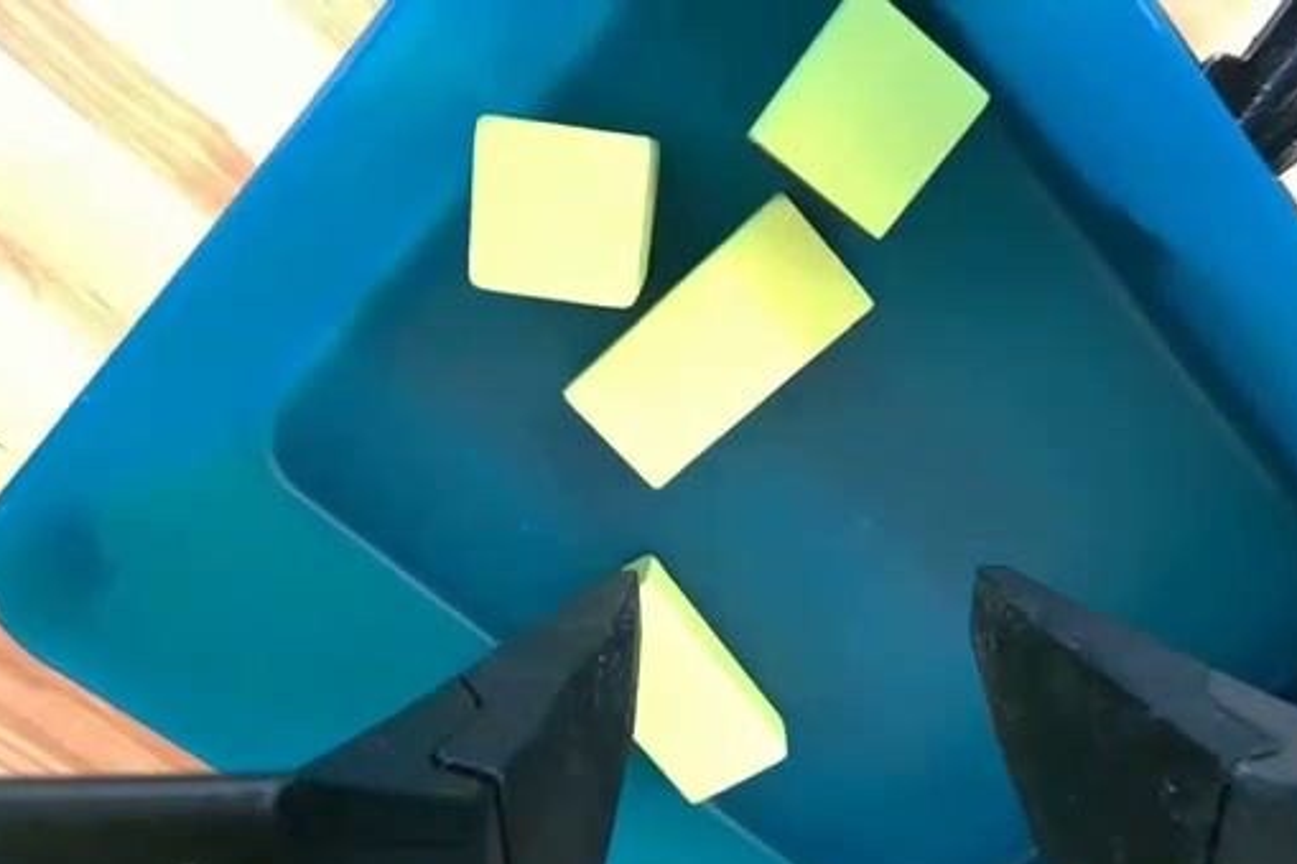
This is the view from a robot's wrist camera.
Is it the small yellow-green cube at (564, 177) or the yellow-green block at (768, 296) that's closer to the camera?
The small yellow-green cube.
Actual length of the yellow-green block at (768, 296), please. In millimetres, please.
Roughly 60 mm.
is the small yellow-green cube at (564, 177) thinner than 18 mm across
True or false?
False.
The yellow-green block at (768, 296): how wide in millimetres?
Roughly 29 mm.
